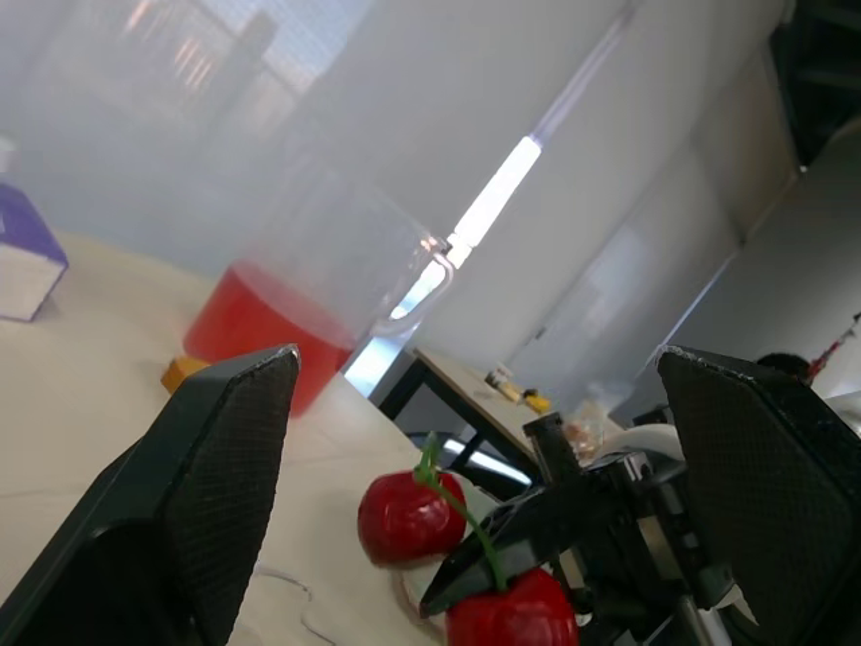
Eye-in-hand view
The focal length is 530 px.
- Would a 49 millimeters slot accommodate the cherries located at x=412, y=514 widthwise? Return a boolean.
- true
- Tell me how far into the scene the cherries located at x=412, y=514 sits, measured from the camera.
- About 13.1 centimeters from the camera.
